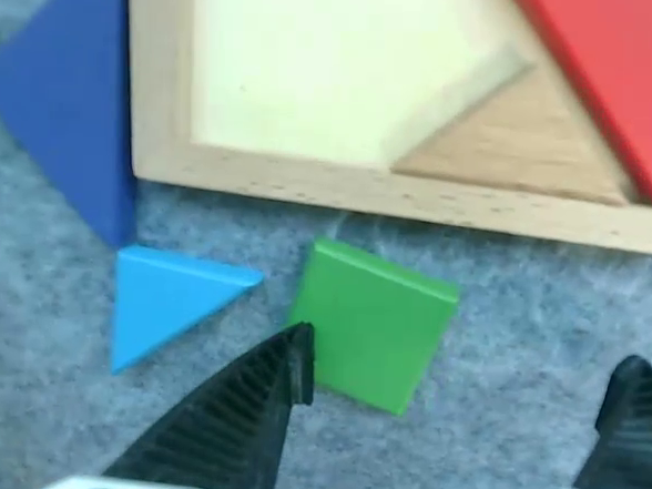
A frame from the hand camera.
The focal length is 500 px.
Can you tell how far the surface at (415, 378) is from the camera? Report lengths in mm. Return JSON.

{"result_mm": 118}

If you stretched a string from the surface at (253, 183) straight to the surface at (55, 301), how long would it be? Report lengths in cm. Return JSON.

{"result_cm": 6.8}

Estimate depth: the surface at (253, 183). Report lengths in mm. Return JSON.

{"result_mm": 108}

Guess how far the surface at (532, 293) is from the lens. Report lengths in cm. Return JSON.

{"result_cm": 11.6}

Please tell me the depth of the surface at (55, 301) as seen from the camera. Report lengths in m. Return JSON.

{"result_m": 0.135}

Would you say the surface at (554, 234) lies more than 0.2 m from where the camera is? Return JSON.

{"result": false}

